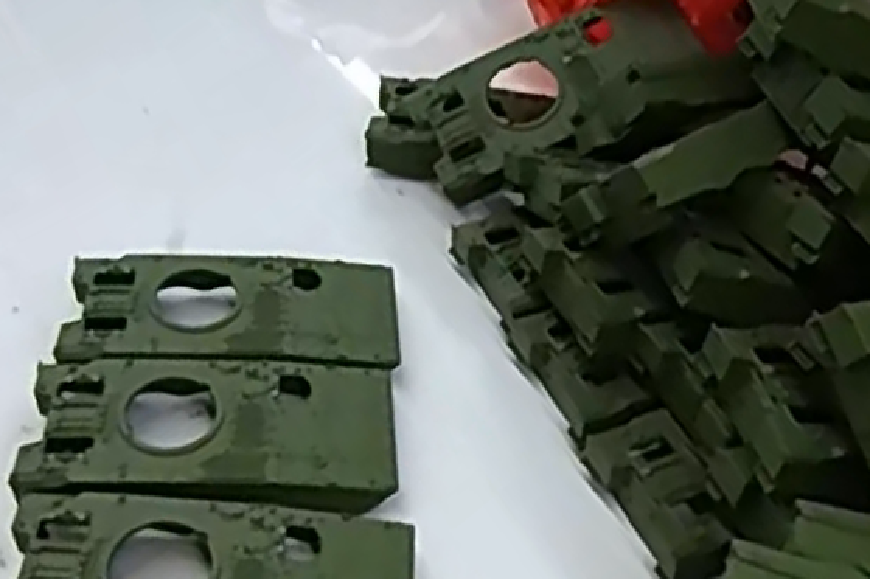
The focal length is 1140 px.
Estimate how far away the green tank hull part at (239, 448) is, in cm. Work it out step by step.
Opposite edges: (18, 448), (396, 468)
Real size ≈ 11.0 cm
Size in the image = sqrt((396 - 18)^2 + (468 - 448)^2) = 379 px
Distance from the camera = focal length * real size / size in the image = 1140 * 11.0 / 379 = 33.1 cm
